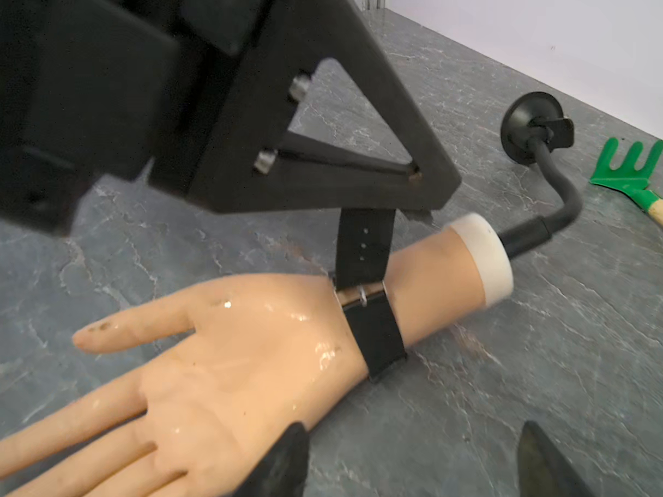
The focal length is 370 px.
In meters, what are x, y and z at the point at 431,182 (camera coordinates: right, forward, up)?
(0.034, 0.119, 0.021)

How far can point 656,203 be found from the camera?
277mm

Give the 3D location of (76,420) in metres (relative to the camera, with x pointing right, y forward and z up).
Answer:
(-0.104, 0.183, -0.067)

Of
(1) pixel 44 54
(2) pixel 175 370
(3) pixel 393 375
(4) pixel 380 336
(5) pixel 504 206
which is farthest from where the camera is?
(5) pixel 504 206

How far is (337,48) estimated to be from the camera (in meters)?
0.09

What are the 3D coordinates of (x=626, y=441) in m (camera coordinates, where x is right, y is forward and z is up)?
(0.159, 0.172, -0.098)

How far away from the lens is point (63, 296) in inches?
10.34

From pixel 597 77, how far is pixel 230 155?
21.35 inches

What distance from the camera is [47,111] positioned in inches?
3.10

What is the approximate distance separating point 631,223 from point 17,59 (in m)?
0.38

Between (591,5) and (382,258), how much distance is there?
20.03 inches

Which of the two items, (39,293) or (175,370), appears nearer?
(175,370)

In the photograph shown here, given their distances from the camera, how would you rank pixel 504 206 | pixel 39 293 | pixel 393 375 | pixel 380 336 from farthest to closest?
pixel 504 206
pixel 39 293
pixel 393 375
pixel 380 336

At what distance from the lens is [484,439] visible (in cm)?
18.1

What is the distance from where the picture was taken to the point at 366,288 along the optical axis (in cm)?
15.6

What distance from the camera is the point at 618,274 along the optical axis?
24.6cm

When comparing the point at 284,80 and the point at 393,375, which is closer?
the point at 284,80

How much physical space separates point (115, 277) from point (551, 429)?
0.914 ft

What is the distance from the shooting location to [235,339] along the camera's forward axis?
18.4cm

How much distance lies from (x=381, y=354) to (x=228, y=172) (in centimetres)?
10.6

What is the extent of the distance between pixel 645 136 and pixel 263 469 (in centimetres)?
53.1

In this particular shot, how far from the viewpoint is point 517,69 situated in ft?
1.71
